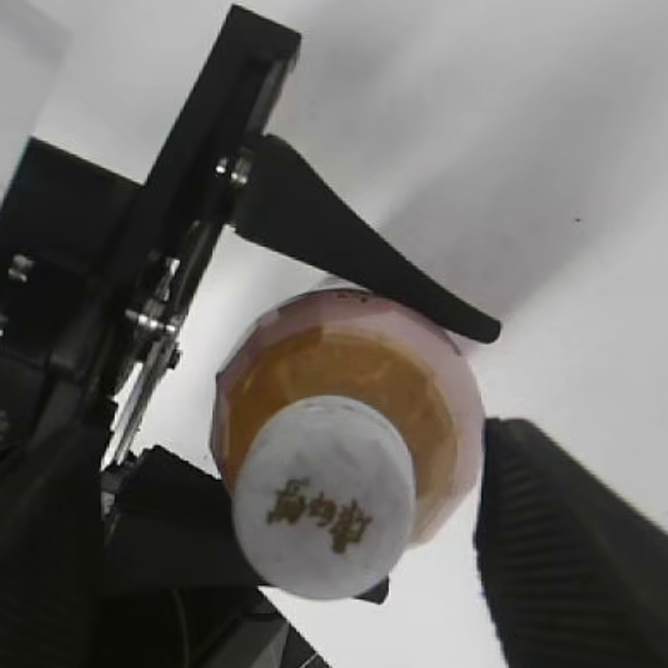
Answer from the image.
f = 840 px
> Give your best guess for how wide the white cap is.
2.9 cm.
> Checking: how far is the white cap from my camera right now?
13.4 cm.
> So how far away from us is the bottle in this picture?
14.2 cm.
